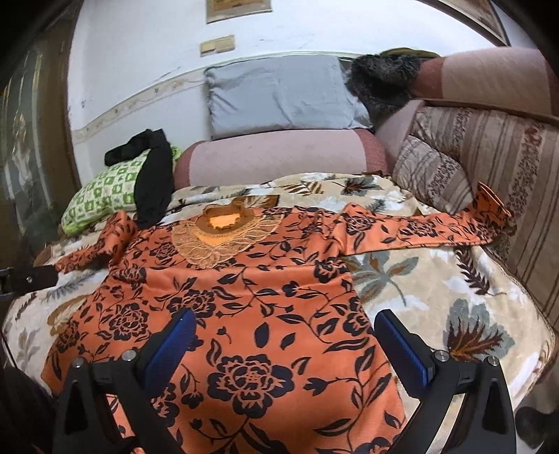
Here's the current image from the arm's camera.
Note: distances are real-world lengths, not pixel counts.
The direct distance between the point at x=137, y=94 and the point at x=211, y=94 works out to 50.3 cm.
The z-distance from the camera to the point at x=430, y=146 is 50.0 cm.
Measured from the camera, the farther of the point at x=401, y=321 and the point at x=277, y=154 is the point at x=277, y=154.
